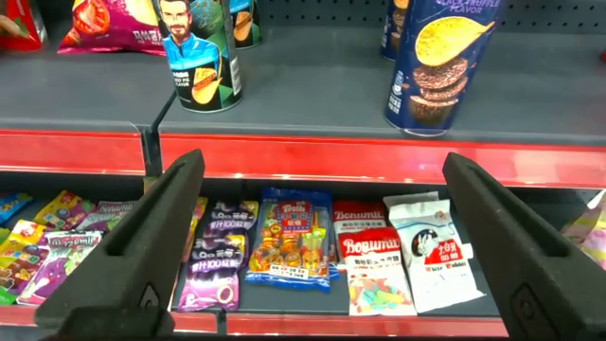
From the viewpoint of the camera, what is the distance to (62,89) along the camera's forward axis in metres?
0.335

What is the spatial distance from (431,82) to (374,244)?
437 mm

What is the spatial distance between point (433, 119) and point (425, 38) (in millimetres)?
68

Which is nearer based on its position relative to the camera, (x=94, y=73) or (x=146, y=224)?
(x=146, y=224)

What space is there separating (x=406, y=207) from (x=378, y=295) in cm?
19.7

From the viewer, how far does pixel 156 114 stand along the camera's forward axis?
0.304 meters

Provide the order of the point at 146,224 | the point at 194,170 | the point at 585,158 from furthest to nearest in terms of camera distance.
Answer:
the point at 585,158
the point at 194,170
the point at 146,224

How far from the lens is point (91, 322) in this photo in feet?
0.199

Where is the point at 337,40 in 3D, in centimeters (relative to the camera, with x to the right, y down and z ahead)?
(5.2, -19.6, 45.0)

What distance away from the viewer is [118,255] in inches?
3.08

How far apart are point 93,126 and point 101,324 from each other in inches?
11.16

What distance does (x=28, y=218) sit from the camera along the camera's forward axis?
0.715m

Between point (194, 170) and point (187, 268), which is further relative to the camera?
point (187, 268)

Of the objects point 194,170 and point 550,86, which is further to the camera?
point 550,86

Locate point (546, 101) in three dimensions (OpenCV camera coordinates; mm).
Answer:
(262, -79, 329)

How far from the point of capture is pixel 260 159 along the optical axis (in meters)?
0.284

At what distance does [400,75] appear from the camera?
268mm

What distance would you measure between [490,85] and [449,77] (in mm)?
153

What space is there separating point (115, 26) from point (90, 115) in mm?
146

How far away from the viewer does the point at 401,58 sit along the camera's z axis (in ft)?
0.855

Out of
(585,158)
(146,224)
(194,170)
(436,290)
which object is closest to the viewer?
(146,224)

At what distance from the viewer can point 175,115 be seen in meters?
0.304

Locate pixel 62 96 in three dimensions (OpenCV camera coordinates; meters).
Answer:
(-0.250, -0.083, 0.325)
